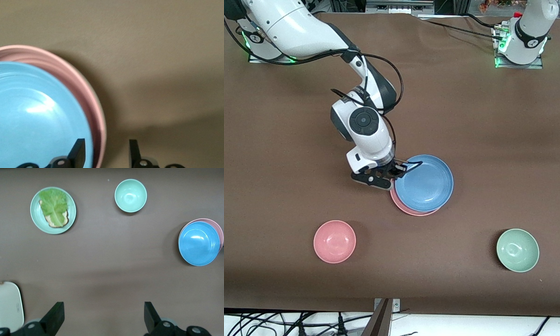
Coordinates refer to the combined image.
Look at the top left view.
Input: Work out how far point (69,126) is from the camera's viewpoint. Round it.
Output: 21cm.
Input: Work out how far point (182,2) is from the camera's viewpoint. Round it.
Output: 19cm.
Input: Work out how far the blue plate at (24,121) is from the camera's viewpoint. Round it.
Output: 23cm.
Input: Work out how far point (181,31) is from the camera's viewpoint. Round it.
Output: 20cm.
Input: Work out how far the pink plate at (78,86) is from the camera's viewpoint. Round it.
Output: 20cm.
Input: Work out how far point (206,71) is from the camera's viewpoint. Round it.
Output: 19cm.
